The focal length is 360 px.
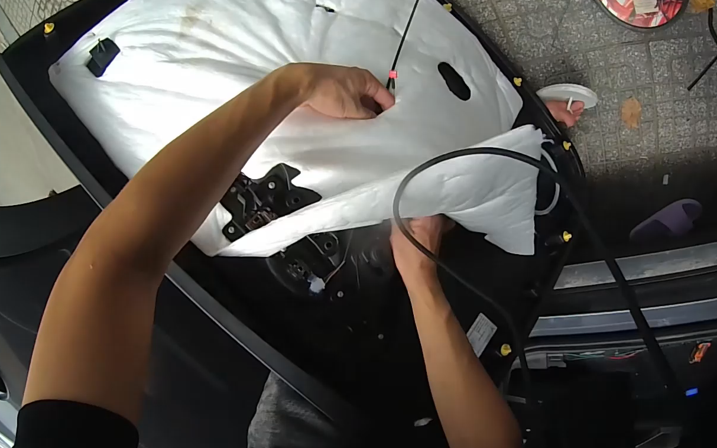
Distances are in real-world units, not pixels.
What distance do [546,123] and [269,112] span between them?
1.904 ft

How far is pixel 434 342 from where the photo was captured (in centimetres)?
39.4

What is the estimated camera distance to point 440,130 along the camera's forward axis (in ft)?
1.37

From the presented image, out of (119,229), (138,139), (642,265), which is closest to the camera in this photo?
(119,229)

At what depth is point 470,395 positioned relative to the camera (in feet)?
1.11

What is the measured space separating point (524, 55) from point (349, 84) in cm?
50.6

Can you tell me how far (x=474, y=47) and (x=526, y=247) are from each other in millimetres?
334

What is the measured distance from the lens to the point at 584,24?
0.54 metres

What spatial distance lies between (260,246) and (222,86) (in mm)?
184

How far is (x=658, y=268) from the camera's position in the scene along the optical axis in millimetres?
538

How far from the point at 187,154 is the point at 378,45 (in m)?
0.32

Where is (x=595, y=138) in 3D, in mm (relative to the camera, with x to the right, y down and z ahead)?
(566, -208, 717)

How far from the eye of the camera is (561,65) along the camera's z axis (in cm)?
63.0

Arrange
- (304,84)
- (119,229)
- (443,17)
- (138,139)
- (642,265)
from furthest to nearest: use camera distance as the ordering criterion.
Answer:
(642,265)
(443,17)
(138,139)
(304,84)
(119,229)

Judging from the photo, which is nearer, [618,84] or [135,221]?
[135,221]

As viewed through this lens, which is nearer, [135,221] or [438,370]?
[135,221]

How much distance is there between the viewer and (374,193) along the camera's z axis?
331 mm

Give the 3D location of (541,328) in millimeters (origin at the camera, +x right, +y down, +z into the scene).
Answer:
(406, 230, 709)

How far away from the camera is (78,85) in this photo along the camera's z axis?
14.56 inches

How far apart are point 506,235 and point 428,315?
0.18m

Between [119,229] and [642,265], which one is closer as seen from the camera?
[119,229]

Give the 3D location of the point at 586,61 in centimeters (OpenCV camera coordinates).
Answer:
(47.5, -34.2, 59.3)

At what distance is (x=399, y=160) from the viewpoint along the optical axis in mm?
393
